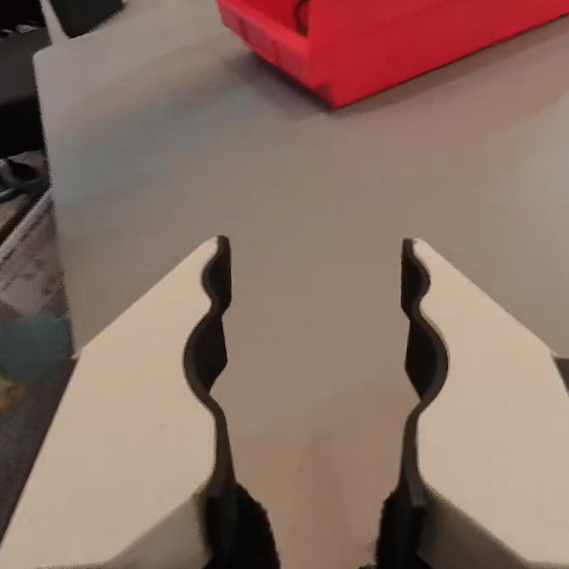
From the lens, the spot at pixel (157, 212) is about 0.382 m away.
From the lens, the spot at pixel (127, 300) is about 0.319 m away.
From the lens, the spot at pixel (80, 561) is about 0.064 m away.
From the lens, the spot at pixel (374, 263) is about 0.297 m away.
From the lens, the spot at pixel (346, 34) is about 0.397 m away.
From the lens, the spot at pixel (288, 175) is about 0.382 m away.
